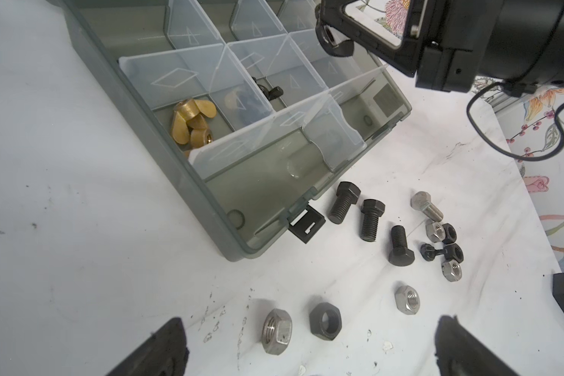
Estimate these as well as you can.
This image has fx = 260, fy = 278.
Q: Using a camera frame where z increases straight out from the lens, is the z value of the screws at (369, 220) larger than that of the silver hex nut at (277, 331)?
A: yes
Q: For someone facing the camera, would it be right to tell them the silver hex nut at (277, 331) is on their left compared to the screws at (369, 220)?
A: no
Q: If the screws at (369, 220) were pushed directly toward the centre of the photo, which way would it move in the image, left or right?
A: left
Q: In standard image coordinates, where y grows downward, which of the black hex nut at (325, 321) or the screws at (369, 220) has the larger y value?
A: the black hex nut
